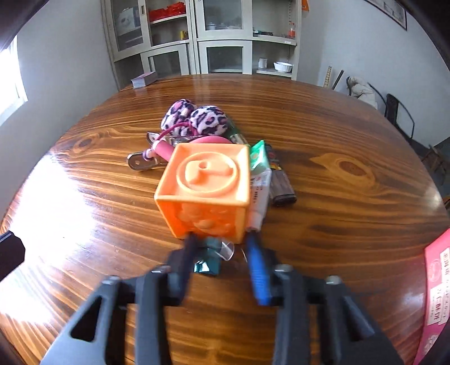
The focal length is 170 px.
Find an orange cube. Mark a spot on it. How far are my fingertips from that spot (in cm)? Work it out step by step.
Where the fingertips would meet: pixel (222, 239), depth ≈ 12.9 cm
Orange cube: pixel (202, 194), depth ≈ 9.6 cm
Ahead = object depth − fingertip depth = 9.6 − 12.9 = -3.3 cm
Right of the fingertips ≈ -1.1 cm
Down from the fingertips ≈ -3.5 cm
Distance = √(ahead² + right² + down²) = √((-3.3)² + (-1.1)² + (-3.5)²) = 4.9 cm
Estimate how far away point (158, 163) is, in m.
0.180
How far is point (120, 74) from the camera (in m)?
1.228
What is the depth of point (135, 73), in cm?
130.8
